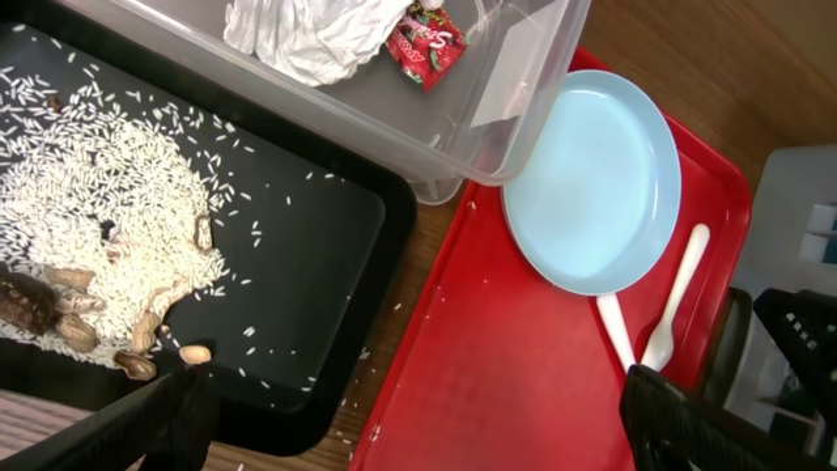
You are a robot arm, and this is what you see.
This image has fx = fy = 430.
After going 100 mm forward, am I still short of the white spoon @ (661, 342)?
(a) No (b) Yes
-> (b)
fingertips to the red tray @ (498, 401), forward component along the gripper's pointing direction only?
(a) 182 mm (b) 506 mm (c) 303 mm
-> (a)
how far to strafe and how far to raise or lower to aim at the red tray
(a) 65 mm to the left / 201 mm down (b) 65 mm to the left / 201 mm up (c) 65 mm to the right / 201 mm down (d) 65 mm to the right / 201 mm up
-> (c)
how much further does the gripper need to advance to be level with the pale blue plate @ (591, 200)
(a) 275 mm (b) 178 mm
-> (a)
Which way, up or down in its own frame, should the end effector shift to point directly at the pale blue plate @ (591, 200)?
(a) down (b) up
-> (a)
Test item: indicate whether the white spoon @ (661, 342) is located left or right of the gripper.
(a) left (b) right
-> (b)
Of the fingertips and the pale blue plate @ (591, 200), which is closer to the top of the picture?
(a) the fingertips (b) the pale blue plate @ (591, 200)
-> (b)
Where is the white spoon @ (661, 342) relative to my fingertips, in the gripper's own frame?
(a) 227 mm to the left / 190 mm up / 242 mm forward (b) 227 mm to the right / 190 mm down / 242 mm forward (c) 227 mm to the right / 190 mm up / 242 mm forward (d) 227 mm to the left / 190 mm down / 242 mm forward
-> (b)
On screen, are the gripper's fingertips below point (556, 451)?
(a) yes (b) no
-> (b)
